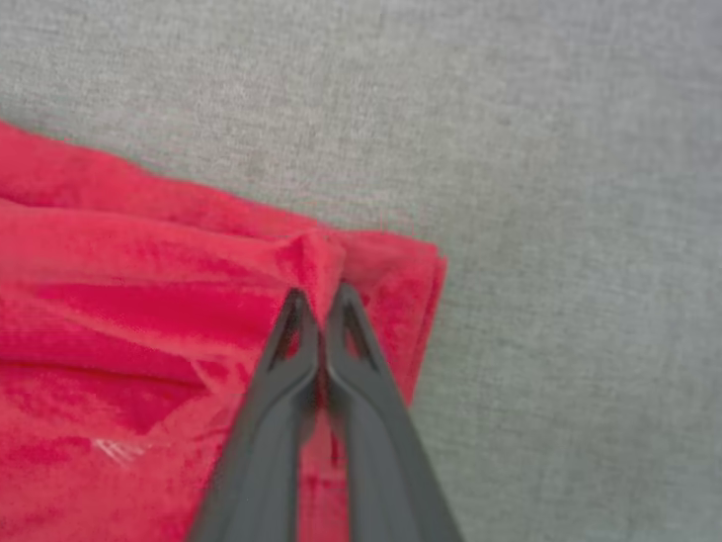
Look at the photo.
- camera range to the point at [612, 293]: 159 mm
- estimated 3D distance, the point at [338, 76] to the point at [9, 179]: 110 mm
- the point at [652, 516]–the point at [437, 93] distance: 153 mm
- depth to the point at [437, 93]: 159 mm
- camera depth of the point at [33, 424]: 142 mm
